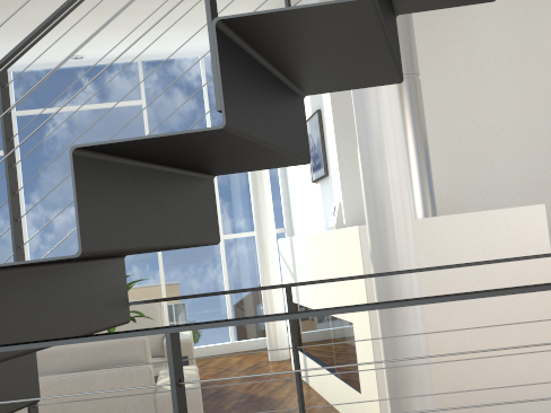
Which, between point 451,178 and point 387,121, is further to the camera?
point 451,178

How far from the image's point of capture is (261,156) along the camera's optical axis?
207 centimetres

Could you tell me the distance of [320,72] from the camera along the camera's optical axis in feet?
6.93

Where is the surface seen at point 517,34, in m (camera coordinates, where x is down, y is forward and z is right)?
(-0.98, 5.61, 1.38)

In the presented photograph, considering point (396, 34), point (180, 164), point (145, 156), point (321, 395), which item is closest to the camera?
point (145, 156)

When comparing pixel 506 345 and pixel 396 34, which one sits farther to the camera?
pixel 506 345

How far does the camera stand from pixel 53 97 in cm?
807

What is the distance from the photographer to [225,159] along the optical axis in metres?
2.05

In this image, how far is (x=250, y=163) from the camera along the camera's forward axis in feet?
7.22

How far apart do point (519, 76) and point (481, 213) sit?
2.04m

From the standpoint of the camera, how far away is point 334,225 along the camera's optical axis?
5.24 meters

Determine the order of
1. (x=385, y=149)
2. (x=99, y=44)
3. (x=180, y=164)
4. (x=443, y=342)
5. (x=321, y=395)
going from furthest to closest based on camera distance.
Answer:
(x=99, y=44)
(x=321, y=395)
(x=443, y=342)
(x=385, y=149)
(x=180, y=164)

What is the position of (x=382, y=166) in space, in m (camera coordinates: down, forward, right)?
(-0.12, 3.06, 0.33)

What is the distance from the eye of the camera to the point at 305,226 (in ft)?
24.3

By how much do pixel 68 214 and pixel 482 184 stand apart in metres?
3.70

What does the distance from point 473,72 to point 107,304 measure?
376 cm

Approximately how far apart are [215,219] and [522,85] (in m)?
3.60

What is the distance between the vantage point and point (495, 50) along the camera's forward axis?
5628 mm

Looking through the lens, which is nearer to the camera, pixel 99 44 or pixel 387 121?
pixel 387 121

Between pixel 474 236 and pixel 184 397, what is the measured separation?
248cm

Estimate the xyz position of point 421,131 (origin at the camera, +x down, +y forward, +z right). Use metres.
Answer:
(-0.37, 4.88, 0.72)

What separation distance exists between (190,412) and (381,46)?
2062 millimetres

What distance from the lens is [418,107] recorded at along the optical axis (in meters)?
4.88
